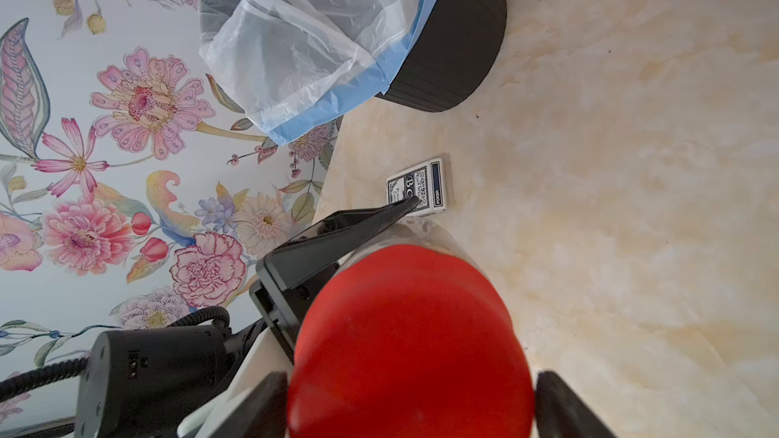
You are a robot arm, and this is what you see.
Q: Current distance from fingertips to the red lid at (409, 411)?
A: 1.1 centimeters
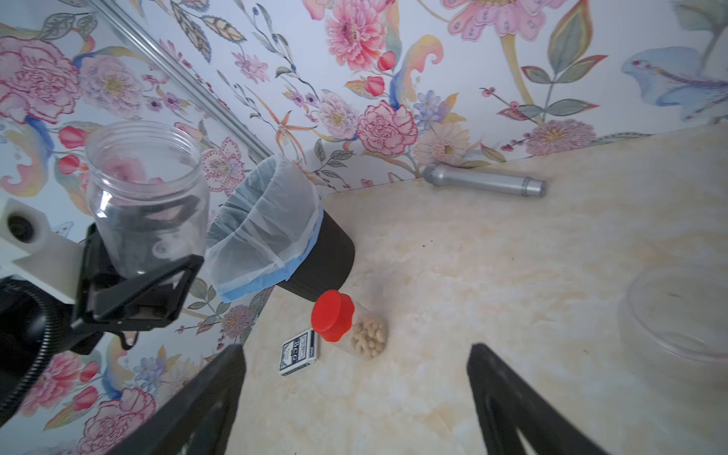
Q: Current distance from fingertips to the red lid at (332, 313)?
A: 31.2 centimeters
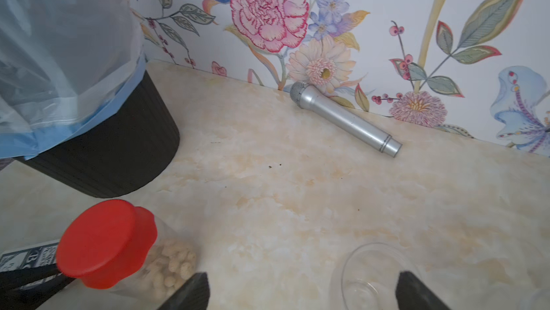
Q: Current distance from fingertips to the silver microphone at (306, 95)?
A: 37.4 centimeters
